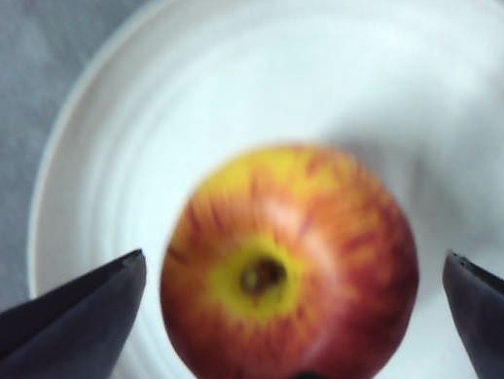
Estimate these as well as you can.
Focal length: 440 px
Estimate the vertical offset, in the end effector's frame, from the end-effector axis to the plate at pixel (276,61). Measure in cm. Roughly is fine.
Answer: 5 centimetres up.
Tell me the sideways offset of the plate at pixel (276,61) relative to the end effector. Measure in cm. Roughly is fine.
Answer: 1 centimetre left.
How far from the tips of my gripper is the apple at pixel (290,271) (cm)? Roughly is fine.
Answer: 3 centimetres.
How far in the gripper's pointing direction does the plate at pixel (276,61) lie beyond the fingertips (cm)? Roughly is fine.
Answer: 5 centimetres.
